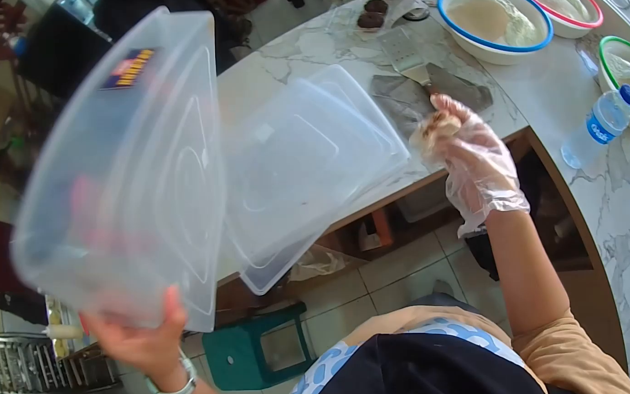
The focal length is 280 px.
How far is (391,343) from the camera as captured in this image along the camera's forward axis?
233 millimetres

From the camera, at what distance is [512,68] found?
0.468 meters

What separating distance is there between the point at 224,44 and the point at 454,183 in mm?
1759

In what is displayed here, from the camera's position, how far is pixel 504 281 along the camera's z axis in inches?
10.74

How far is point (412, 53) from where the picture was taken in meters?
0.557

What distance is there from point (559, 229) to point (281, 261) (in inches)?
29.76

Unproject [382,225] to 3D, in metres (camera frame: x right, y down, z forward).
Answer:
(0.248, 0.105, 1.015)

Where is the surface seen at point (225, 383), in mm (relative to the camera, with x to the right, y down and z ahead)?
(-385, 736, 910)

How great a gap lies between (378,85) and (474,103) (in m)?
0.210

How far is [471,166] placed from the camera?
9.64 inches

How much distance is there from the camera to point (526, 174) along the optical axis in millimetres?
602

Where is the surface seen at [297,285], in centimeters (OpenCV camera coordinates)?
(-9.5, 44.2, 137.4)

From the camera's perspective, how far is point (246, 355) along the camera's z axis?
89.3 cm

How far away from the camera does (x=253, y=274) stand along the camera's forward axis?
0.483m

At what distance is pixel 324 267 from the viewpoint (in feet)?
3.128
